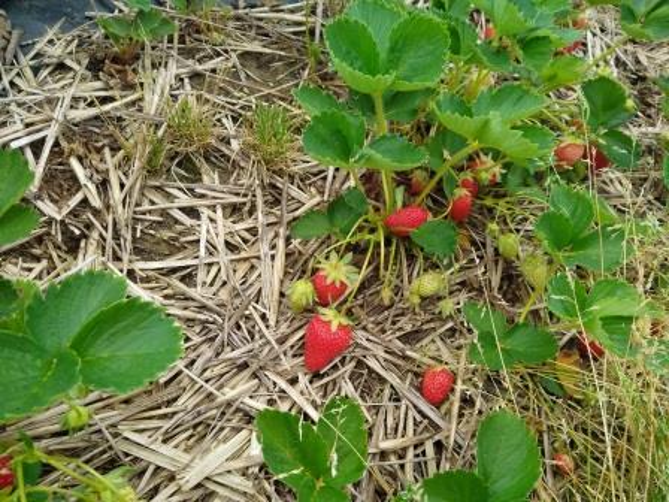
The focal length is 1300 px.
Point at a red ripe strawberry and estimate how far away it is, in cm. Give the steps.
Position in the image: (326, 339)
Endpoints: (311, 371), (338, 313)
Span in the image = sqrt((338 - 311)**2 + (371 - 313)**2) = 64 px
Actual span ~ 4.4 cm
Distance from the camera = focal length * actual span / span in the image = 1300 * 4.4 / 64 = 89.4 cm
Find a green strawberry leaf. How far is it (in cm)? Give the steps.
Position in the image: (127, 345)
Endpoints: (81, 365), (176, 326)
Span in the image = sqrt((176 - 81)**2 + (365 - 326)**2) = 103 px
Actual span ~ 5.9 cm
Distance from the camera = focal length * actual span / span in the image = 1300 * 5.9 / 103 = 74.5 cm
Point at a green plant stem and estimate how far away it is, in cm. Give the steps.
Position in the image: (383, 132)
Endpoints: (377, 93), (390, 209)
Span in the image = sqrt((390 - 377)**2 + (209 - 93)**2) = 117 px
Actual span ~ 8.5 cm
Distance from the camera = focal length * actual span / span in the image = 1300 * 8.5 / 117 = 94.4 cm
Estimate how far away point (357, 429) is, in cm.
80.8
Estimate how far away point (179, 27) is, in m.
1.09
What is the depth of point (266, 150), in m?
0.98
